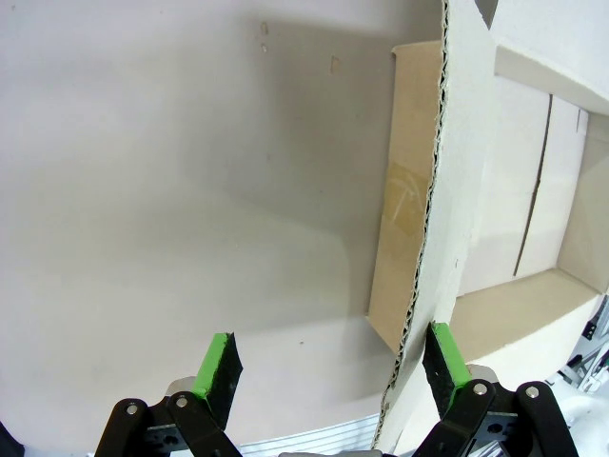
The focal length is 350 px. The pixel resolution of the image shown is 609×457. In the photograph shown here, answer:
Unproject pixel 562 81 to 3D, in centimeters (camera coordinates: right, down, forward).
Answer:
(21.9, -12.9, 21.4)

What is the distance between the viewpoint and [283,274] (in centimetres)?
28.5

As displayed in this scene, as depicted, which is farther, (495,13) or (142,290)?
(142,290)

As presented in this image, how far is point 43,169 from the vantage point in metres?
0.191

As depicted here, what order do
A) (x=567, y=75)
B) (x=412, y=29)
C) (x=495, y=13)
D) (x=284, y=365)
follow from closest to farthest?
(x=495, y=13) < (x=567, y=75) < (x=412, y=29) < (x=284, y=365)

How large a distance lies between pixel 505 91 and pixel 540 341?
27.1 cm

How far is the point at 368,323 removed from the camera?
13.40 inches

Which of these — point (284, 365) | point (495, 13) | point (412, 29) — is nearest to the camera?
point (495, 13)

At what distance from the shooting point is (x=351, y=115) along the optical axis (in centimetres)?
25.2

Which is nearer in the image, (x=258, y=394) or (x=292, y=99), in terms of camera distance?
(x=292, y=99)

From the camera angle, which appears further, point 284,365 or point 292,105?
point 284,365

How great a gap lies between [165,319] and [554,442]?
0.273 meters

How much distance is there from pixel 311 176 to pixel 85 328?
22.8cm

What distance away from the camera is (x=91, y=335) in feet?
0.811

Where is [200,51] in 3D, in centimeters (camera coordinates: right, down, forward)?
(-6.9, -12.0, 20.1)

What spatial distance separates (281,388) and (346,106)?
27.9 centimetres

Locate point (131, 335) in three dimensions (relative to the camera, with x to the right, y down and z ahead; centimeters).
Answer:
(-14.7, 8.7, 26.0)

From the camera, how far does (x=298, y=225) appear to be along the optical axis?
0.272m

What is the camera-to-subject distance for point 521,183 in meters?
0.340

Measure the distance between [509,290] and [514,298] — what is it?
2.0 cm

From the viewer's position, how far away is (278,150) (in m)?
0.244

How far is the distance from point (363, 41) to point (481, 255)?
0.861 feet

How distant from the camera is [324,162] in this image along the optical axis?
260mm
